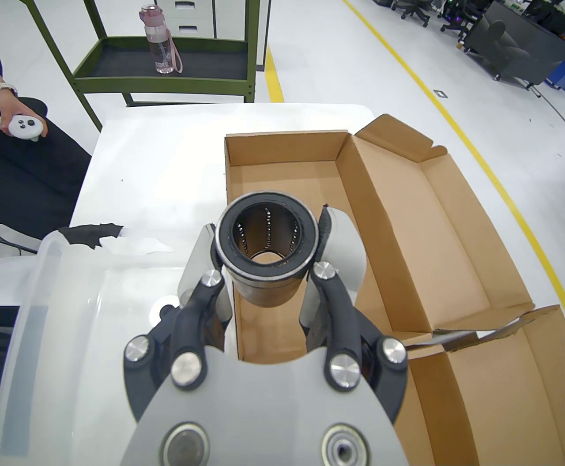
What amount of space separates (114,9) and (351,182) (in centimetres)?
314.2

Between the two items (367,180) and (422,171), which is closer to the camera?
(367,180)

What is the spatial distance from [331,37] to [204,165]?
8.081 feet

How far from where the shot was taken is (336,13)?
234.6 cm

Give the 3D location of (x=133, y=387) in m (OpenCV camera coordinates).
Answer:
(-0.042, 0.048, 0.058)

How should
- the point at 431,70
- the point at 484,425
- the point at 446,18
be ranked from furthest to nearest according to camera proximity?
the point at 446,18 > the point at 431,70 > the point at 484,425

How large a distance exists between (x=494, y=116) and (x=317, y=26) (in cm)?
191.7

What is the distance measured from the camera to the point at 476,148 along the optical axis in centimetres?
142.5

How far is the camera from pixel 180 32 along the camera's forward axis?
1.336 meters

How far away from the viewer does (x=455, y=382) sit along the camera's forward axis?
0.654 ft

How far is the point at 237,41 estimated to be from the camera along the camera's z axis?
889 mm

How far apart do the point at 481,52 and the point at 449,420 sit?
12.042 feet

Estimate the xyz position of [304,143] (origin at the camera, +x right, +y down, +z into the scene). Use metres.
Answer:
(0.047, -0.137, 0.363)

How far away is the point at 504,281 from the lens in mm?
313

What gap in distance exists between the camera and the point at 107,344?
0.814 ft

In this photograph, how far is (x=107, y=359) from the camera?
0.241 metres
